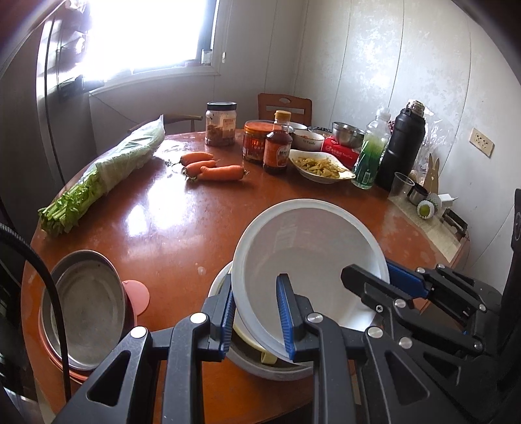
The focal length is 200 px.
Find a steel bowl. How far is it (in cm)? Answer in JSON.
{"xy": [348, 136], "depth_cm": 50.5}
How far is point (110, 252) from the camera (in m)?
0.245
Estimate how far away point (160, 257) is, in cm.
25.6
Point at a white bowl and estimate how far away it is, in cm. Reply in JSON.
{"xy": [308, 239], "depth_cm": 15.7}
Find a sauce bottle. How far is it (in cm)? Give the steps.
Position in the image: (277, 146)
Endpoints: (265, 139), (290, 144)
Span in the image = √((290 - 265)² + (144 - 139)²) = 25 px
Actual span ≈ 5.8 cm
Distance from the camera = focal length × actual span / span in the image = 200 × 5.8 / 25 = 46.4 cm
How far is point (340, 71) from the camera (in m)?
0.898
